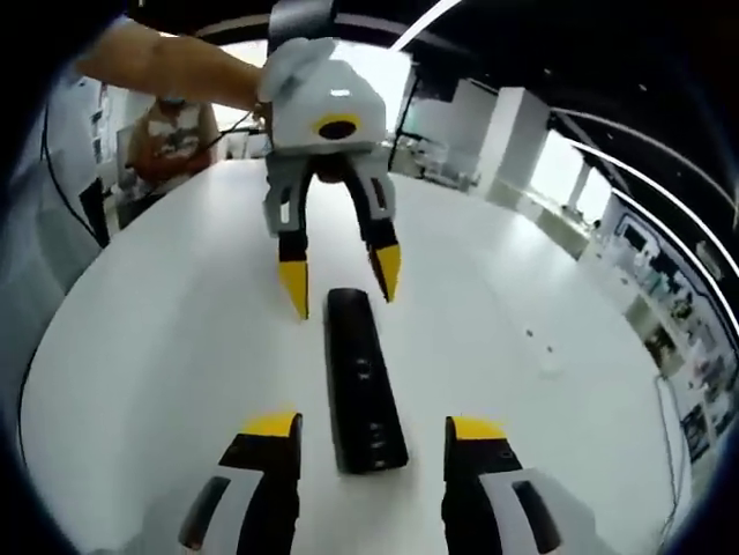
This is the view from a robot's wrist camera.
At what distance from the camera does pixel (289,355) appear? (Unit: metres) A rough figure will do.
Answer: Around 0.17 metres
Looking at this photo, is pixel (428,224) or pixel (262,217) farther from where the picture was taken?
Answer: Pixel (428,224)
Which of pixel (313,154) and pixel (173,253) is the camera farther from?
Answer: Pixel (173,253)
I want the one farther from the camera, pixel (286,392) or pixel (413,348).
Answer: Pixel (413,348)
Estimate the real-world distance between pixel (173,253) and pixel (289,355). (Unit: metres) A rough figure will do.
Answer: Around 0.21 metres
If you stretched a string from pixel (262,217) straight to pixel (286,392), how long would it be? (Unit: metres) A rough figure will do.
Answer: Around 0.27 metres
